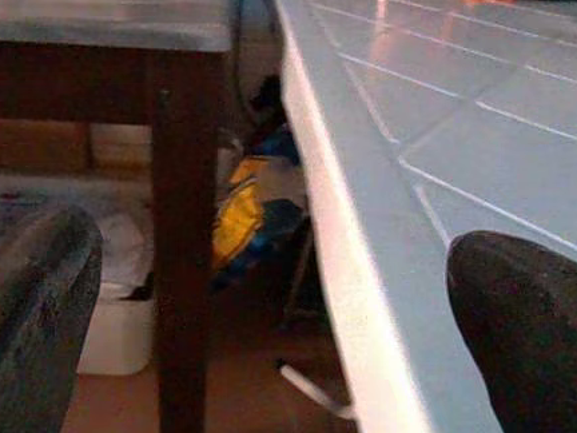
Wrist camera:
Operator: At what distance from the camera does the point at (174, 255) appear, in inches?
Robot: about 22in
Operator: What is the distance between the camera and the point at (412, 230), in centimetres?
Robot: about 21cm
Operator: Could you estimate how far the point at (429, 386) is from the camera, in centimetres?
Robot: about 14cm
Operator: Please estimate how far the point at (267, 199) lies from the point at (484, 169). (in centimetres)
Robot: about 57cm
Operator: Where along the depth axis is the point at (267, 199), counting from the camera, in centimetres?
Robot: about 81cm
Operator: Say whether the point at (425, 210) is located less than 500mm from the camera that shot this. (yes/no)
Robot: yes
